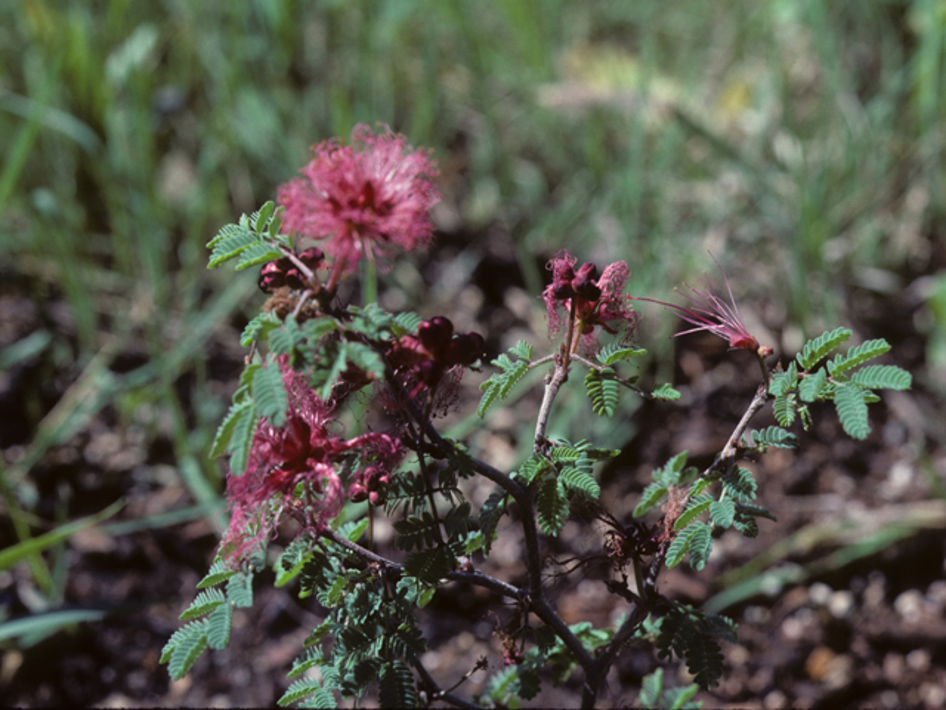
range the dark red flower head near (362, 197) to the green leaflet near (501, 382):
2 inches
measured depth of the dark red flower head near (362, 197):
11 inches
